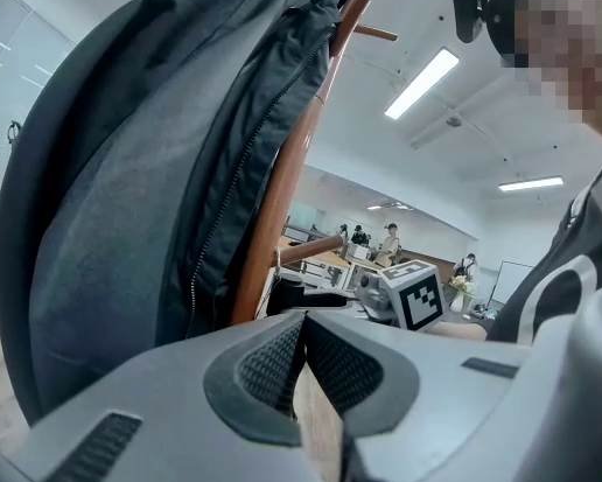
1. I need to know which of point column 324, row 244 and point column 340, row 195 is farther from the camera.
point column 340, row 195
2. does point column 300, row 93 exceed 35 centimeters in distance from the camera
no
3. Determine whether point column 333, row 237 or point column 419, row 131 is closer to the camera.
point column 333, row 237
4. What's the camera's distance to point column 356, row 248 in cm?
around 360 centimeters
5. Estimate the true distance between point column 340, row 195 and point column 333, row 237. Give it in cm.
around 415 centimeters
6. Work out how far point column 310, row 195 is from the camera's viewpoint. Give it in cm.
around 411 centimeters
